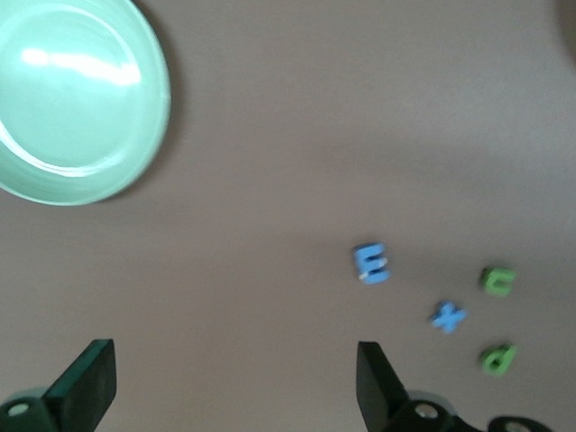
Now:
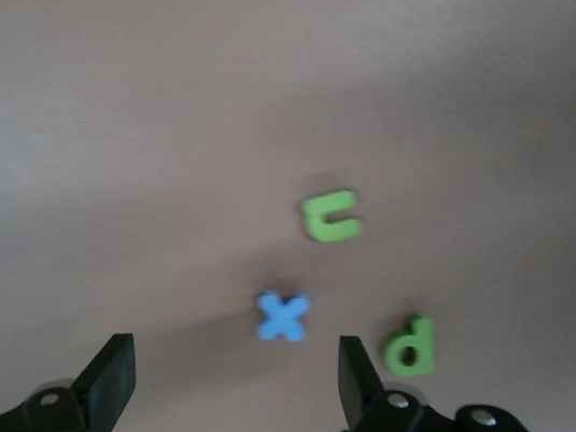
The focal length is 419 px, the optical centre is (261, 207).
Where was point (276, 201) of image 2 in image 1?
[472, 265]
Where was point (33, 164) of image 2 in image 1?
[373, 196]
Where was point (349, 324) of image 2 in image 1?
[472, 337]
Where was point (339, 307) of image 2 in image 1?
[472, 327]
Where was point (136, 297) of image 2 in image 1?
[382, 279]
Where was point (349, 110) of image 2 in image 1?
[530, 239]
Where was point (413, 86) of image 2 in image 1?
[565, 242]
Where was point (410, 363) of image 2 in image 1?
[496, 367]
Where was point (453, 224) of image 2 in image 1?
[547, 313]
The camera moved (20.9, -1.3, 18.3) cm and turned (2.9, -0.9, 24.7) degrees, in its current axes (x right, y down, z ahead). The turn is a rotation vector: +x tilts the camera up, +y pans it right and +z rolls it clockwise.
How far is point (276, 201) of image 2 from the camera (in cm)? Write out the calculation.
Same point in image 1: (472, 265)
Lens distortion: small
With the camera's turn undone = (472, 265) rotated by (-2.9, 0.9, -24.7) degrees = (490, 190)
Parallax in x = 490 - 276 = 214 px
Pixels from centre = 490 - 261 = 229 px
Depth = (focal length · move right - pixels from centre · move ahead) / parallax = (419 · 20.9 - 229 · 18.3) / 214 = (8757.1 - 4190.7) / 214 = 4566.4 / 214 = 21.3 cm
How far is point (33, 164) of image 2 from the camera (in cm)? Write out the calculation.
Same point in image 1: (373, 196)
Lens distortion: small
With the camera's turn undone = (373, 196) rotated by (-2.9, 0.9, -24.7) degrees = (369, 169)
Parallax in x = 369 - 33 = 336 px
Pixels from centre = 369 - 261 = 108 px
Depth = (focal length · move right - pixels from centre · move ahead) / parallax = (419 · 20.9 - 108 · 18.3) / 336 = (8757.1 - 1976.4) / 336 = 6780.7 / 336 = 20.2 cm
